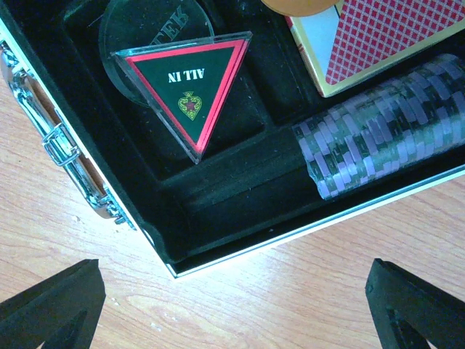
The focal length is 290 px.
how to center the jaws on the triangle? left or right, up or down, how much
[1] 2.4 cm right / 4.9 cm down
[2] 2.4 cm left / 4.9 cm down
[3] 2.4 cm left / 4.9 cm up
[4] 2.4 cm right / 4.9 cm up
[3] 2.4 cm left / 4.9 cm up

From the tips of the fingers, how far forward along the approach axis is the triangle?
[1] 4.9 cm
[2] 7.7 cm
[2] 7.7 cm

Estimate how much forward motion is left before the fingertips come level with the case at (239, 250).
[1] 5.1 cm
[2] 1.3 cm
[3] 2.5 cm
[1] 5.1 cm

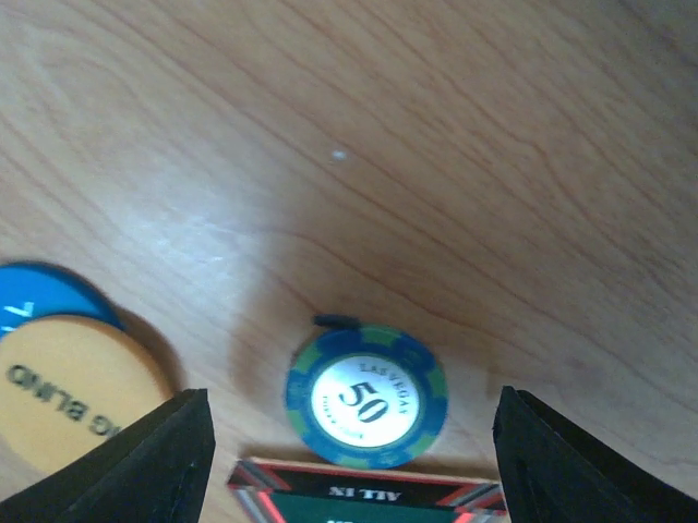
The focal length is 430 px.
how to center the jaws on the black-red triangle at (365, 495)? left or right, up or down, how much
[1] 0.3 cm right / 3.2 cm down
[2] 0.3 cm right / 3.2 cm up
[1] 0.3 cm right / 3.2 cm down

From the tips of the fingers, how far forward along the approach axis is the blue disc at (44, 286)?
1.7 cm

